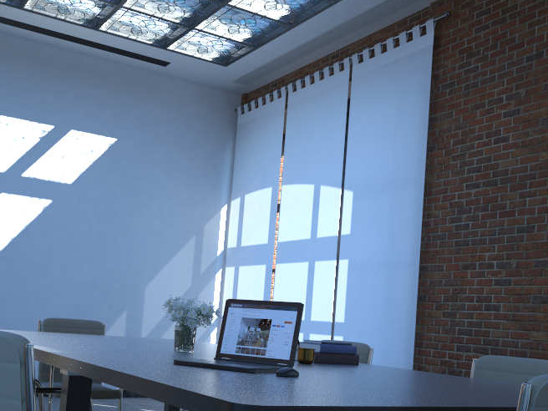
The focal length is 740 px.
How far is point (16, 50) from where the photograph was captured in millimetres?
8641

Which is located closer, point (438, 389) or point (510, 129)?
point (438, 389)

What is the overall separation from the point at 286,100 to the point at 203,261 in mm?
2274

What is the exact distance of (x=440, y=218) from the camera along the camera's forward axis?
626cm

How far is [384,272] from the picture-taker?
6.68 m

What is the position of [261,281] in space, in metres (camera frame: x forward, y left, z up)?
(8.66, 0.15, -0.90)

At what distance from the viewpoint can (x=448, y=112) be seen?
6.40 meters

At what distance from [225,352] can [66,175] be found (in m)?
6.14

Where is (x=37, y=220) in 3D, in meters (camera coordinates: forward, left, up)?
(8.54, 2.67, -0.17)

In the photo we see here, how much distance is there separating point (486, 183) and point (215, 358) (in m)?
3.47

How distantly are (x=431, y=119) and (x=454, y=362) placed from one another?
215 centimetres

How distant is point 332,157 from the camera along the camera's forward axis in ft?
25.4

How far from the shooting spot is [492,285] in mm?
5621

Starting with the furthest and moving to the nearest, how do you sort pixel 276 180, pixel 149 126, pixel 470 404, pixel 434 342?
pixel 149 126 > pixel 276 180 > pixel 434 342 > pixel 470 404

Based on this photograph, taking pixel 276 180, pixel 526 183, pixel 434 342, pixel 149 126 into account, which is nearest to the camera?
pixel 526 183

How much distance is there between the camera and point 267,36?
8009 mm

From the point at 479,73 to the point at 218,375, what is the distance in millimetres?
4452

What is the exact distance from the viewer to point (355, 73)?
7.60 m

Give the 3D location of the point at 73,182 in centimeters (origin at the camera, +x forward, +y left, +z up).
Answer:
(879, 232, 26)

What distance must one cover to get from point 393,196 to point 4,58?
4.72 metres

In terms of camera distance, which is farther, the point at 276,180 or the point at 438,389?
the point at 276,180

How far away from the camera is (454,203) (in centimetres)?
615

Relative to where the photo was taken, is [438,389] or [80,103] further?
[80,103]
